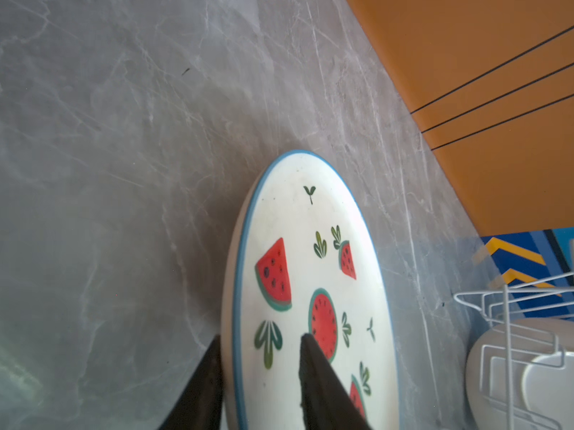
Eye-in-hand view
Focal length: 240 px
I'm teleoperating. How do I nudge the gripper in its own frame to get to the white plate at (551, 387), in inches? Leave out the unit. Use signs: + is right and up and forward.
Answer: (+12.2, -7.3, +3.4)
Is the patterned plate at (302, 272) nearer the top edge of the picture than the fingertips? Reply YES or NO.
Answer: YES
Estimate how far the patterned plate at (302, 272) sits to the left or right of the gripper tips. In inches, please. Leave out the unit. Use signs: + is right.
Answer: +1.1
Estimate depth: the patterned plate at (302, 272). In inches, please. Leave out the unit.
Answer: 6.3
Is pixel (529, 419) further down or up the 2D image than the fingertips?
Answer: down
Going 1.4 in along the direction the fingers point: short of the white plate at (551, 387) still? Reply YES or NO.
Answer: YES
